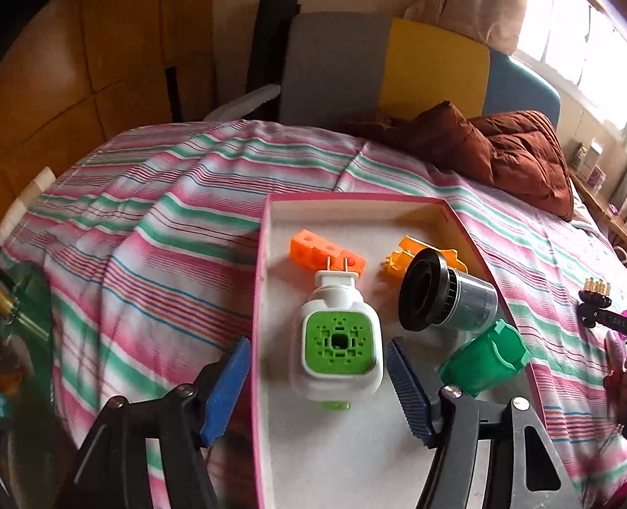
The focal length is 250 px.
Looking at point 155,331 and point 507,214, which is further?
point 507,214

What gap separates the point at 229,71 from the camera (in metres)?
1.03

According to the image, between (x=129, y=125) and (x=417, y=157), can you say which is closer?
(x=417, y=157)

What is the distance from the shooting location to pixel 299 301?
0.19 meters

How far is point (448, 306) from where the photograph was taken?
0.14 m

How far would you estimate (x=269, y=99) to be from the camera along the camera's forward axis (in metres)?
0.79

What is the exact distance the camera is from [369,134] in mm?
406

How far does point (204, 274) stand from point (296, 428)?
5.79 inches

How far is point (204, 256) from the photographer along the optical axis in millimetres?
222

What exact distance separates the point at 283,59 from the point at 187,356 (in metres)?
1.06

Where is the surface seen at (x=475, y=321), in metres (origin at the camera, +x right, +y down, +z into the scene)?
(0.114, 0.045, 0.147)

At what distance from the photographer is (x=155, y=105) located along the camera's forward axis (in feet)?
2.51

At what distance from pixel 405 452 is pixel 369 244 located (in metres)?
0.18

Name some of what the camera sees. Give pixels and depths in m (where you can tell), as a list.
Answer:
- striped sheet [162,215]: 0.252 m
- pink-rimmed box [274,215]: 0.239 m
- brown quilt [521,158]

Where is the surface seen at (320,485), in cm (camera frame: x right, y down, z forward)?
(0.4, 13.3, 10.1)

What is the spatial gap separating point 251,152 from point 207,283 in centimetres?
23.8

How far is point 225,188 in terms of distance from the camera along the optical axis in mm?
295

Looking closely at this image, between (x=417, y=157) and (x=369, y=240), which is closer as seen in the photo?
(x=369, y=240)
